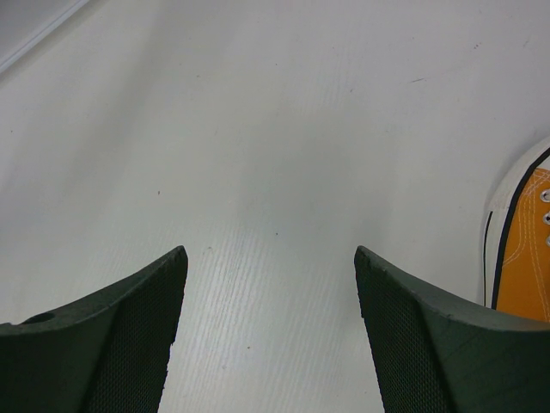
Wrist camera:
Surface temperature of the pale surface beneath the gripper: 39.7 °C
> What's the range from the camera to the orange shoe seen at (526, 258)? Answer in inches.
It's roughly 9.4 in from the lens.
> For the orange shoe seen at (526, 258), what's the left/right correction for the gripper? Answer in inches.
It comes to 7.2 in right.
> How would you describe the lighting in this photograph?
Rather dim, with soft shadows
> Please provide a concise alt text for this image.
Two dark gripper fingers extend over a mostly bare, pale surface, with part of an orange shoe at the right edge.
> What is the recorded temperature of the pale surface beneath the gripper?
The recorded temperature of the pale surface is 39.7 °C.
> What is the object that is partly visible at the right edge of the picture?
It appears to be an orange shoe with a pale rim and metal eyelets.
